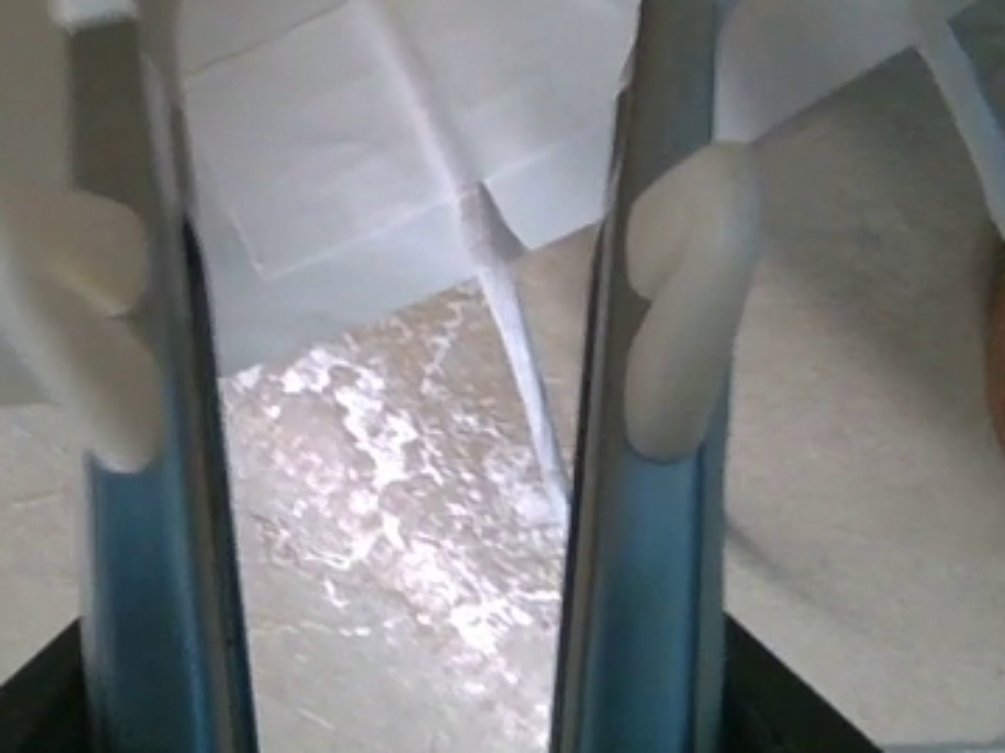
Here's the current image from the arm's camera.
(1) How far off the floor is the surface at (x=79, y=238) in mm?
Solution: 124 mm
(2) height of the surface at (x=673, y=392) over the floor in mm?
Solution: 115 mm
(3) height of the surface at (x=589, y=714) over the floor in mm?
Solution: 122 mm
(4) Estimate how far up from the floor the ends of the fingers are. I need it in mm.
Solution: 103 mm
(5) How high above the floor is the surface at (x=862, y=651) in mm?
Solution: 0 mm
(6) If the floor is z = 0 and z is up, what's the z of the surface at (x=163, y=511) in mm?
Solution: 125 mm
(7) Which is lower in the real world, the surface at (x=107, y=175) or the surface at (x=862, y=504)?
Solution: the surface at (x=862, y=504)
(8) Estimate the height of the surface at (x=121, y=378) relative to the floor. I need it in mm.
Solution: 125 mm
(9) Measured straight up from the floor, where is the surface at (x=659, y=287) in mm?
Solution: 113 mm
